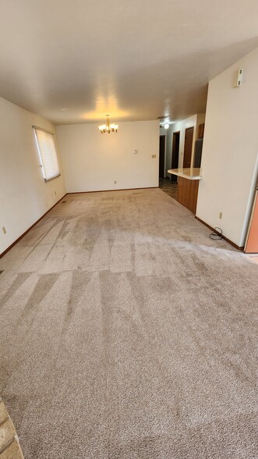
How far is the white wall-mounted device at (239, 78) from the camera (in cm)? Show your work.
Edge pixels: (240, 68), (238, 87)
Physical size ≈ 24.1 cm
Size in the image = √((240 - 238)² + (87 - 68)²) = 19 px
Focal length ≈ 190 px
Distance from the camera = focal length · physical size / size in the image = 190 · 24.1 / 19 = 241.0 cm
